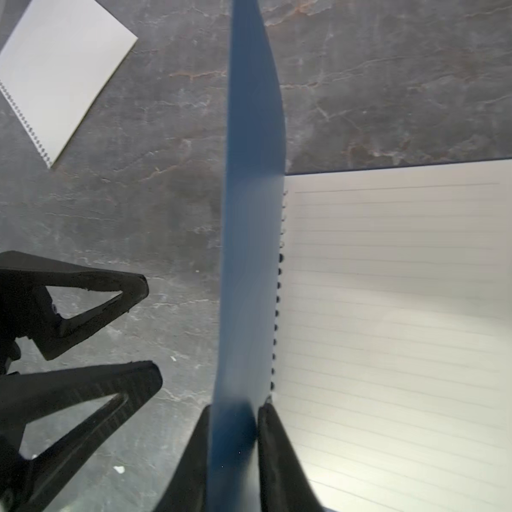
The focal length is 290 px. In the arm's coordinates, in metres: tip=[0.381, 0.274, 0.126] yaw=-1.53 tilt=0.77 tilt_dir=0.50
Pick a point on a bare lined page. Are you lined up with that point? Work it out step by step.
Bare lined page: pixel (400, 309)
Spot straight below the gripper: (304, 368)
Gap right in the image: about 0.063 m
Gap up in the image: about 0.036 m
Image right, in the arm's axes = (cos(yaw), sin(yaw)) = (cos(-1.53), sin(-1.53)) = (0.041, -0.999)
Image up, in the arm's axes = (-sin(yaw), cos(yaw)) = (0.999, 0.041)
Move = gap right * image right + gap up * image up = 0.063 * (0.041, -0.999) + 0.036 * (0.999, 0.041) = (0.039, -0.061) m
New position = tip + move = (0.381, 0.274) + (0.039, -0.061) = (0.420, 0.213) m
Distance to move = sqrt(0.039^2 + (-0.061)^2) = 0.072 m
Lined up (within 0.02 m)? 0.072 >= 0.02, so no
